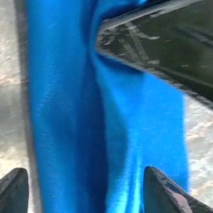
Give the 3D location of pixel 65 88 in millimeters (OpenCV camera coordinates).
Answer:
(-19, -8, 163)

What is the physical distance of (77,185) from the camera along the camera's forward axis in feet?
0.588

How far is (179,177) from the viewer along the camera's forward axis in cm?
21.3

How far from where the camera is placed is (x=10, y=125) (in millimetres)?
161

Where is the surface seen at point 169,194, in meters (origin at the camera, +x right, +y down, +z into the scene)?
(0.019, 0.027, 0.111)

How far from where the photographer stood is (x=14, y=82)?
158mm

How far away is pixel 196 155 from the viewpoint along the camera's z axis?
9.71 inches

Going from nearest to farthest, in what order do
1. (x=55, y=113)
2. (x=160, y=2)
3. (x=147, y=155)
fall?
(x=160, y=2)
(x=55, y=113)
(x=147, y=155)

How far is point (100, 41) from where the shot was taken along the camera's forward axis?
15.8 cm

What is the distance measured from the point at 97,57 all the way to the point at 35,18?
0.107ft

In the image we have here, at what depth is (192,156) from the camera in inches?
9.63

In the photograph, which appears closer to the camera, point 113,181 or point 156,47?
point 156,47

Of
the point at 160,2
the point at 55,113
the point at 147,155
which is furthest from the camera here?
the point at 147,155

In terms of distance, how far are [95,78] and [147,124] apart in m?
0.037

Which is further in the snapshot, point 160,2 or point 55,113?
point 55,113

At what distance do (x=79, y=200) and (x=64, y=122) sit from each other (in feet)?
0.145

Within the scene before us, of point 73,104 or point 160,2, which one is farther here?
point 73,104

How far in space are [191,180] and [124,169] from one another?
9.6 cm

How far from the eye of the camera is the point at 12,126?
162 millimetres

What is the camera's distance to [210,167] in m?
0.258

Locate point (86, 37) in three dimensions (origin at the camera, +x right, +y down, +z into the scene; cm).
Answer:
(-0.9, -3.1, 16.3)

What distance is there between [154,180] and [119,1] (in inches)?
2.93
